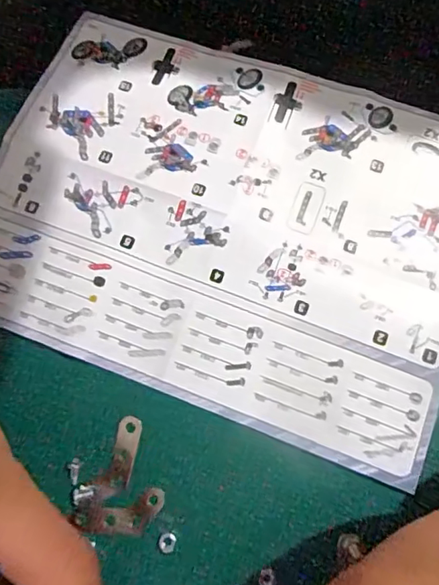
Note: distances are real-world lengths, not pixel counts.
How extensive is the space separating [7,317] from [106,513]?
93 millimetres

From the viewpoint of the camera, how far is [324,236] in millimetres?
231

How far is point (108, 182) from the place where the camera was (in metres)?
0.239

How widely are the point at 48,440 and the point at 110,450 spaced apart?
26mm

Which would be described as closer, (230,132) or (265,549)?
(265,549)

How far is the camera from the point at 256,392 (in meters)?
0.226

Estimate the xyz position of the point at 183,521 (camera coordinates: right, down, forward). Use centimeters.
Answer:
(-1.4, 9.4, 22.1)

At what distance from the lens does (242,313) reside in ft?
0.752

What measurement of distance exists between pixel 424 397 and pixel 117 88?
0.667 ft

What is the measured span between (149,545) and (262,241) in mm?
134

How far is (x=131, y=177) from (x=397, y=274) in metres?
0.129

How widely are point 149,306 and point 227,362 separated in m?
0.043

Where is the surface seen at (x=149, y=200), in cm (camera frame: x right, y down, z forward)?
(-3.3, -4.3, 23.7)

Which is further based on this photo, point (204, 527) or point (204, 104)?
point (204, 104)

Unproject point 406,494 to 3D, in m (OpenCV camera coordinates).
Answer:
(0.076, 0.082, 0.216)

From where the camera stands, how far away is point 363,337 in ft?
0.739

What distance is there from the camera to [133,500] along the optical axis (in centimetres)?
22.2

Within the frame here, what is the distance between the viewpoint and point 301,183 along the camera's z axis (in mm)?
236

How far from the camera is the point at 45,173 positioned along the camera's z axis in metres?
0.243

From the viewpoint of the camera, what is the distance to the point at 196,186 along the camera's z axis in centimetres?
23.5
